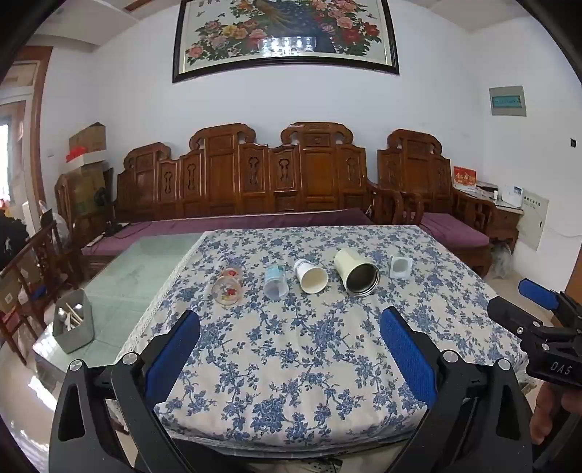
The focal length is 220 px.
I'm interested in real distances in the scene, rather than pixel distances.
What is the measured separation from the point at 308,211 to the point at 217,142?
854mm

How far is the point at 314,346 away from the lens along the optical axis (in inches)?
15.34

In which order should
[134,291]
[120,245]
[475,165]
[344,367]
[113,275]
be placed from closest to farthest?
[344,367] < [134,291] < [113,275] < [120,245] < [475,165]

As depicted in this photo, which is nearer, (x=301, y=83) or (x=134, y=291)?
(x=134, y=291)

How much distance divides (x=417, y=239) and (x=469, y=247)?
1.906ft

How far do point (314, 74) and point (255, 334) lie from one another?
1.72 meters

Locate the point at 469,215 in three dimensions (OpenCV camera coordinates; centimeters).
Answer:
(133.1, -23.4, 125.7)

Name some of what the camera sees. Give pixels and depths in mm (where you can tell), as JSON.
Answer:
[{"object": "floral tablecloth", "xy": [291, 349], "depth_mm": 387}, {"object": "clear plastic cup", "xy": [275, 282]}, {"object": "cream metal-lined tumbler", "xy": [357, 272], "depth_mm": 529}, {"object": "small square white cup", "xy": [400, 266], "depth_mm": 572}, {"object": "white paper cup", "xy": [310, 277], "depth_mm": 530}]

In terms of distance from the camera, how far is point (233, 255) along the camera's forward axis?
2.429 feet

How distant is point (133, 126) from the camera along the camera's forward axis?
139.8cm

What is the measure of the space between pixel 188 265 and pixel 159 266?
0.398 ft

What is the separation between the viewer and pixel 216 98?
1364 millimetres

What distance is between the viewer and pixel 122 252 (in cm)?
80.0

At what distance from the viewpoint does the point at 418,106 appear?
1.33 metres

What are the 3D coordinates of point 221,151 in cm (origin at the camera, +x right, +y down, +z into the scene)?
(-51.0, -70.6, 148.7)

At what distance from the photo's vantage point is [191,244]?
0.84 m

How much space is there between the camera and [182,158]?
4.912 ft

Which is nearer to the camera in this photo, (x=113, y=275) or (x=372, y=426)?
(x=372, y=426)
